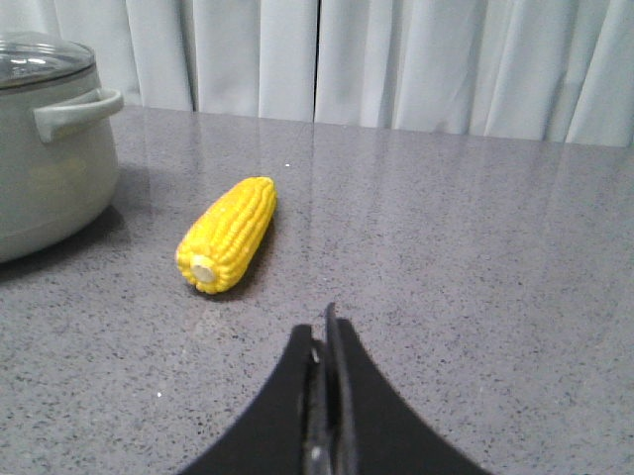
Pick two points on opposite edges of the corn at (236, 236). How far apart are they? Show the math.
True size ~ 4.9 cm
Edge pixels: (205, 212), (255, 250)
Size in pixels = sqrt((255 - 205)**2 + (250 - 212)**2) = 63 px
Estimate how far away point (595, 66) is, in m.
0.69
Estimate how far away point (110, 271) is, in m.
0.38
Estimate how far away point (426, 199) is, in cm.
53.7
